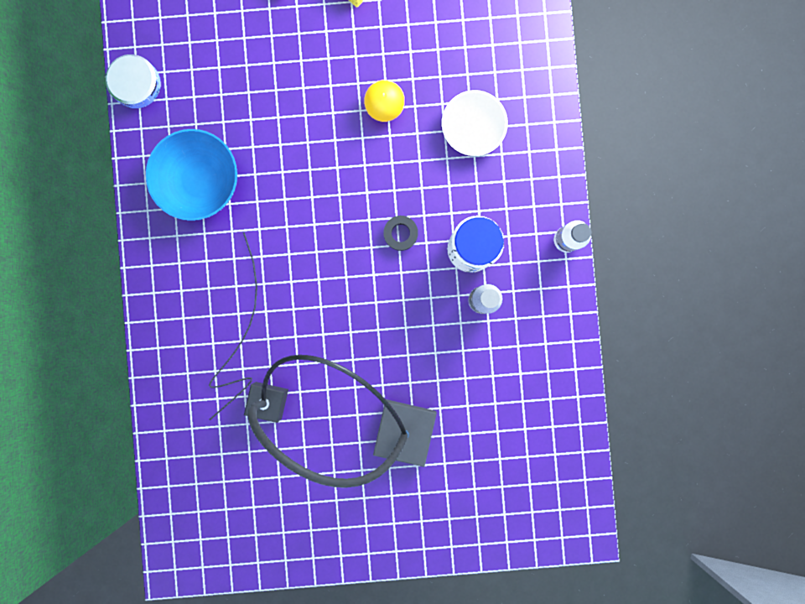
Measured from the camera, the closer of the can at <132, 81> and the point at <656, 404> is the can at <132, 81>.
The z-distance from the camera to the bottle at <573, 236> is 1.2 meters.
Looking through the camera, the jar at <475, 244> is about 1.2 meters away.
